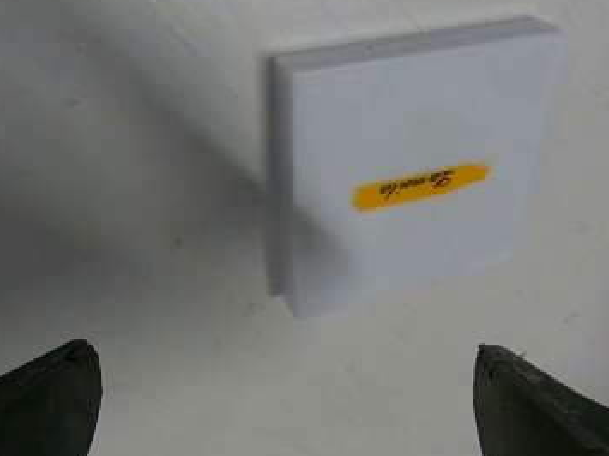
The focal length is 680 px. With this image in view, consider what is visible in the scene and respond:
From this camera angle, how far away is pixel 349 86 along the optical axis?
6.37 inches

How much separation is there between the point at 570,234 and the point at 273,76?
0.434ft

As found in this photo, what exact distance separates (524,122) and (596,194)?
0.209 ft

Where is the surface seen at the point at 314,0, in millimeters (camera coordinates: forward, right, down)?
(156, 2, -51)

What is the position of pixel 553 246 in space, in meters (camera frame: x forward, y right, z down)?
(0.239, 0.089, 0.007)

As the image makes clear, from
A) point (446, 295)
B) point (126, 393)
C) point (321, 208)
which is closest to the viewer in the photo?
point (321, 208)

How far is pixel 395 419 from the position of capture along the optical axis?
266 mm

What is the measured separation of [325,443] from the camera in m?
0.257

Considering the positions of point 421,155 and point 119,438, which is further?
point 119,438

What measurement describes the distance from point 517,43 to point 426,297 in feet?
0.300

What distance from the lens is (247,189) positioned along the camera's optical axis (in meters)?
0.178

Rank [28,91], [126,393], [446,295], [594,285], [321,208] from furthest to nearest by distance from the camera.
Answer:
[594,285], [446,295], [126,393], [321,208], [28,91]

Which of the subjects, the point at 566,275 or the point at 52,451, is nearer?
the point at 52,451

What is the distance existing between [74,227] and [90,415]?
4.8 cm

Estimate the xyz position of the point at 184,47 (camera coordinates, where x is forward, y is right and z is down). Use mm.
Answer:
(151, -26, -39)

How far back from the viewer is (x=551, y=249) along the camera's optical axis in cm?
24.0

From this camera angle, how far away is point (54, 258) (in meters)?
0.168

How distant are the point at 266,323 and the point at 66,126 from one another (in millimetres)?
87

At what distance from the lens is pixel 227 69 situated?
15.8cm

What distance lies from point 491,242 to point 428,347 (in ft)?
0.183

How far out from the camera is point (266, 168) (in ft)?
0.578

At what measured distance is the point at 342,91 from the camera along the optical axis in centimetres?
16.2

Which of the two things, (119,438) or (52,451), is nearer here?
(52,451)
